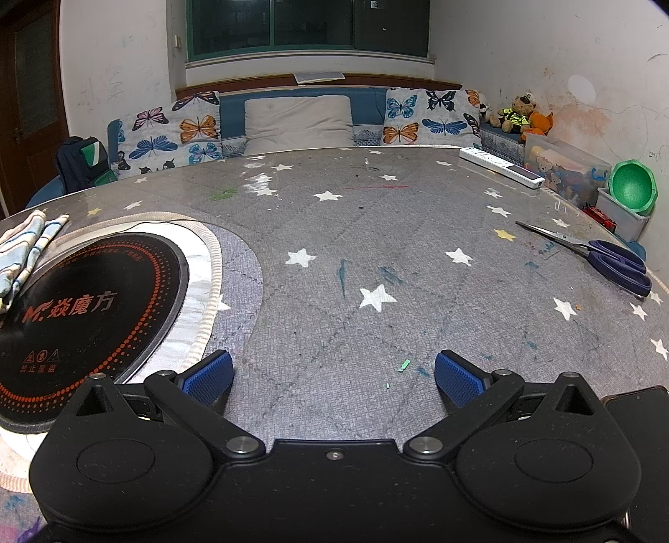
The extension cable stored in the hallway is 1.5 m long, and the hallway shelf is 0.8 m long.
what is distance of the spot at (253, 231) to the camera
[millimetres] 278 mm
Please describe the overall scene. A grey surface decorated with stars fills the foreground, holding a round black cooking plate, a striped cloth and a pair of scissors. Behind it is a blue sofa with butterfly-patterned cushions beneath a window. Soft toys and plastic containers are gathered near the marked white wall on the right.
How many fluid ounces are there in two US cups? There are 16 US fluid ounces in two US cups.
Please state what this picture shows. The picture shows a room viewed from behind a black gripper, with a star-patterned grey table covering in front and a sofa with cushions in the background.
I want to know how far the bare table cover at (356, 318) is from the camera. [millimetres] 193 mm
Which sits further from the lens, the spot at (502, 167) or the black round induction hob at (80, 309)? The spot at (502, 167)
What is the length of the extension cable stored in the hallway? The extension cable is 1.5 m long.
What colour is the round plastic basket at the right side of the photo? Green
